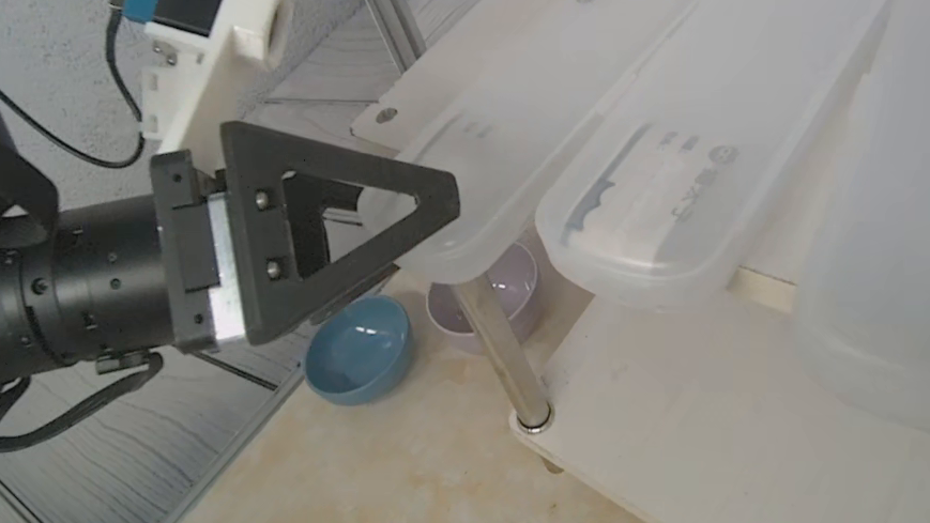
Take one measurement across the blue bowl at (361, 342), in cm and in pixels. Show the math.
True size: about 11.0 cm
Edge pixels: (314, 389), (408, 318)
Size in the image = sqrt((408 - 314)^2 + (389 - 318)^2) = 118 px
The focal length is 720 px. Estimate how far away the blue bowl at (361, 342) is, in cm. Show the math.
Distance = focal length * true size / size in the image = 720 * 11.0 / 118 = 67.1 cm
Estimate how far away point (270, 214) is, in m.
0.23
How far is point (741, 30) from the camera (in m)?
0.33
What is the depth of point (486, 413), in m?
0.65
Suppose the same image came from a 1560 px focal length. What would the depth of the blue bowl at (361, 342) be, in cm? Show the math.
Distance = focal length * true size / size in the image = 1560 * 11.0 / 118 = 145.4 cm
